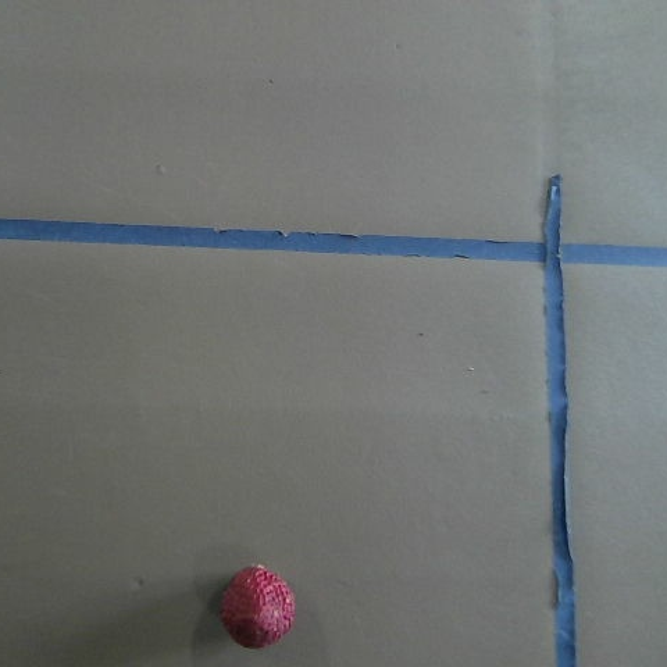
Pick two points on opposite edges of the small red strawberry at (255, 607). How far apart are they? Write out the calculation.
Real span ~ 3.0 cm
Endpoints: (225, 590), (289, 627)
Span in pixels = sqrt((289 - 225)**2 + (627 - 590)**2) = 74 px
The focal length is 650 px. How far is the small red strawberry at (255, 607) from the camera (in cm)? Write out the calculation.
Distance = focal length * real span / span in pixels = 650 * 3.0 / 74 = 26.4 cm
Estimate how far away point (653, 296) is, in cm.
31.9
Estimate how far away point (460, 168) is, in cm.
32.0
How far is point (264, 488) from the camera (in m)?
0.295
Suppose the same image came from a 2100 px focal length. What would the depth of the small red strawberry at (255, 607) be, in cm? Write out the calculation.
Distance = focal length * real span / span in pixels = 2100 * 3.0 / 74 = 85.1 cm
